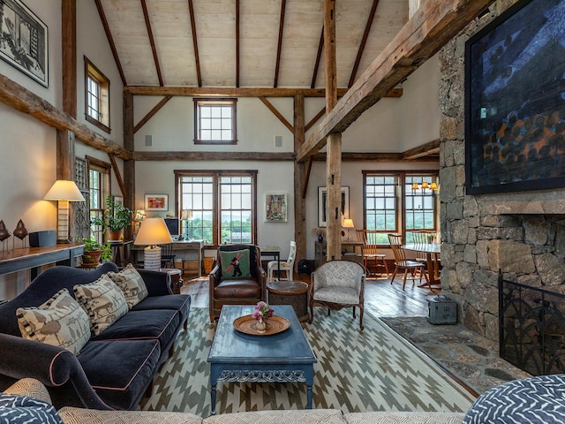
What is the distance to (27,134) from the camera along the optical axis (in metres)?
4.40

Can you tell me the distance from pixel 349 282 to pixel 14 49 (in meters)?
5.09

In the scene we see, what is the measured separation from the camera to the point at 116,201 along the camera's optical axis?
746 centimetres

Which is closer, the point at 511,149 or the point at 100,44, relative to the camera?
the point at 511,149

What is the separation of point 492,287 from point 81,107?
263 inches

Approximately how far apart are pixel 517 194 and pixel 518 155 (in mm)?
387

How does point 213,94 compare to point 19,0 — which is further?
point 213,94

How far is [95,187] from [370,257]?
19.5 feet

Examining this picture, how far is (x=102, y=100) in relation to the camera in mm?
6930

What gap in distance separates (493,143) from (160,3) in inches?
252

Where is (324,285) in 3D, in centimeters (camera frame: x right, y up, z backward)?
(57, -101, -463)

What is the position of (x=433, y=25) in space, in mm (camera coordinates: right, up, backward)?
(1047, 1298, -2354)

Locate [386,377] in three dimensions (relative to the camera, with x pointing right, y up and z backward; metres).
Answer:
(0.88, -1.41, -2.89)

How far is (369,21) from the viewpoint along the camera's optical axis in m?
6.93

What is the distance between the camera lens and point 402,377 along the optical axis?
9.47ft

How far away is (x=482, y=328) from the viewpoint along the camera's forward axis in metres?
3.84

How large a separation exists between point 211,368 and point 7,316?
51.4 inches

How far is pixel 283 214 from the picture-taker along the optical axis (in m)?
8.34

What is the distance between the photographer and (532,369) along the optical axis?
3029 mm

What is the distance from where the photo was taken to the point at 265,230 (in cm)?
835

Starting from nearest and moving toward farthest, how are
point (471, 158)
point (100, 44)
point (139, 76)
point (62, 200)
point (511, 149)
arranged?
1. point (511, 149)
2. point (471, 158)
3. point (62, 200)
4. point (100, 44)
5. point (139, 76)

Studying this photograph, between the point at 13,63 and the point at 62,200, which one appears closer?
the point at 13,63

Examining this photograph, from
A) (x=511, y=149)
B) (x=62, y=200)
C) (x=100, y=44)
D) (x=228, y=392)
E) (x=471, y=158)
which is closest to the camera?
(x=228, y=392)
